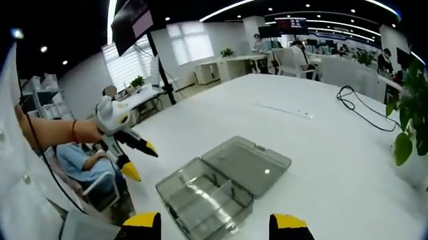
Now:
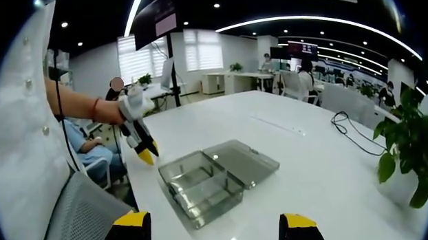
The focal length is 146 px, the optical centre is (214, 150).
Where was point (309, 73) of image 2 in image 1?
[300, 47]
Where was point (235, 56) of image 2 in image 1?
[224, 42]
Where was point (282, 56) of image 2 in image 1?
[272, 34]
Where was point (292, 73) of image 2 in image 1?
[285, 49]
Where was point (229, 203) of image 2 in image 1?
[238, 217]
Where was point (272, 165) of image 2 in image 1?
[283, 162]
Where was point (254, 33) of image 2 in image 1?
[239, 16]
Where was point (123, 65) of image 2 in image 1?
[113, 73]
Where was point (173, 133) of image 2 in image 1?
[169, 137]
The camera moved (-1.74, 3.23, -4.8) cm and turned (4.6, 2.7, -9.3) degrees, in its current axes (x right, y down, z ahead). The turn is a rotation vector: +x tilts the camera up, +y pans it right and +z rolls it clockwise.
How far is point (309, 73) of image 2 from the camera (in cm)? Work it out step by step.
Match in image 1: (300, 47)
Lens distortion: too large to triangulate
Depth by eye: about 159.6 cm
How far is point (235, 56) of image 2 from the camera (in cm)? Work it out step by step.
Match in image 1: (224, 42)
Lens distortion: too large to triangulate
Depth by eye: about 523.9 cm
